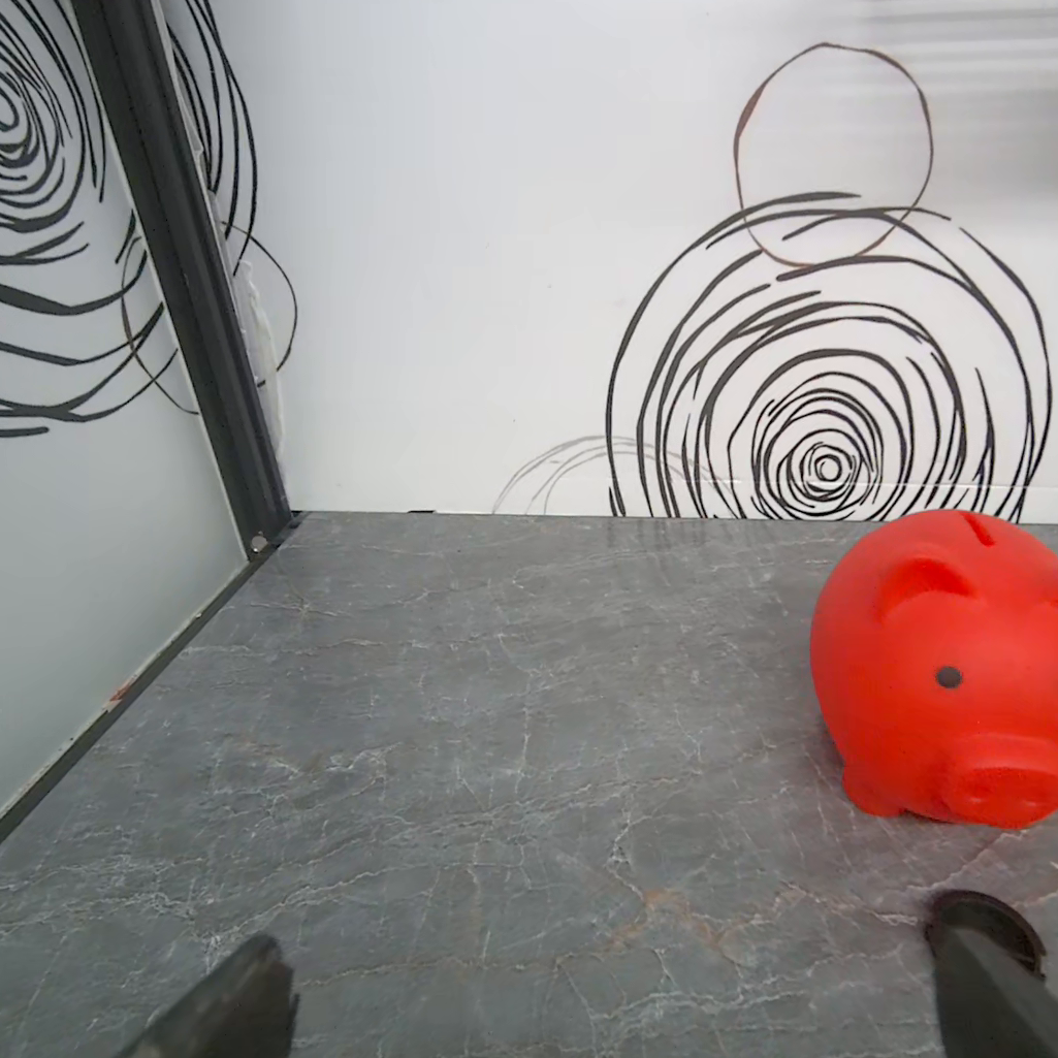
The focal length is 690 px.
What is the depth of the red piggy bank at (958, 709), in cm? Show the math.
Real span ~ 10.2 cm
Edge pixels: (930, 817), (1007, 523)
Span in pixels = sqrt((1007 - 930)**2 + (817 - 523)**2) = 304 px
Depth = focal length * real span / span in pixels = 690 * 10.2 / 304 = 23.2 cm
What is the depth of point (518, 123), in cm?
44.3
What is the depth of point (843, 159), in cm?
43.4
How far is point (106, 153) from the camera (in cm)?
41.1
